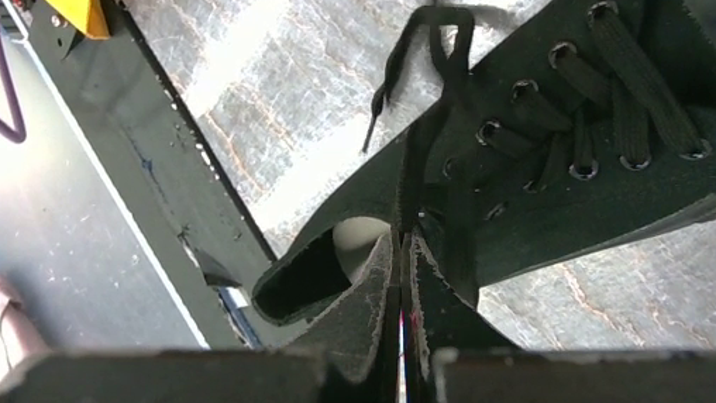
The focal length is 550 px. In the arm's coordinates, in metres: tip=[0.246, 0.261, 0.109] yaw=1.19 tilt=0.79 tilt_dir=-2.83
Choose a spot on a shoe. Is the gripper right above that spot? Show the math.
Shoe: at (689, 72)
Where the gripper would land: (456, 214)
Offset right in the picture ≈ 0.058 m
Offset up in the picture ≈ 0.045 m
Picture right, in the arm's axes = (cos(yaw), sin(yaw)) = (cos(1.19), sin(1.19)) = (0.372, 0.928)
Picture up, in the arm's axes = (-sin(yaw), cos(yaw)) = (-0.928, 0.372)
Move = offset right × picture right + offset up × picture up = 0.058 × (0.372, 0.928) + 0.045 × (-0.928, 0.372) = (-0.020, 0.071) m
Goal = tip + move = (0.246, 0.261) + (-0.020, 0.071) = (0.226, 0.332) m
Distance to move = √((-0.020)² + 0.071²) = 0.074 m
Lined up (within 0.02 m)? 0.074 ≥ 0.02, so no
